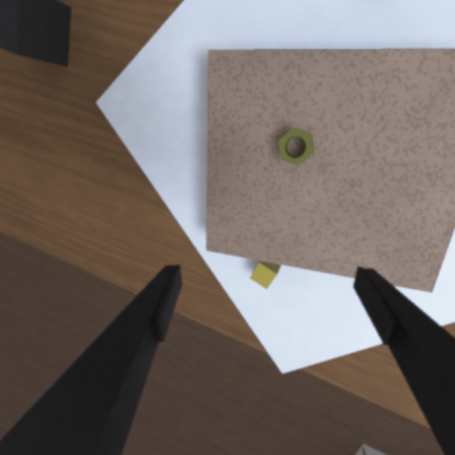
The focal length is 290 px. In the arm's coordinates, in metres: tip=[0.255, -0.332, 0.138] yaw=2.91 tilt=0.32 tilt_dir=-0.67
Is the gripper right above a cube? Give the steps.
Cube: pixel (265, 274)
Spot straight below the gripper: (304, 200)
Offset right in the image ~ -0.039 m
Offset up in the image ~ -0.092 m
Image right, in the arm's axes = (cos(yaw), sin(yaw)) = (cos(2.91), sin(2.91)) = (-0.973, 0.230)
Image up, in the arm's axes = (-sin(yaw), cos(yaw)) = (-0.230, -0.973)
Move = offset right * image right + offset up * image up = -0.039 * (-0.973, 0.230) + (-0.092) * (-0.230, -0.973) = (0.059, 0.081) m
New position = tip + move = (0.255, -0.332) + (0.059, 0.081) = (0.314, -0.251) m
Distance to move = sqrt(0.059**2 + 0.081**2) = 0.100 m
Lined up (within 0.02 m)? 0.100 >= 0.02, so no
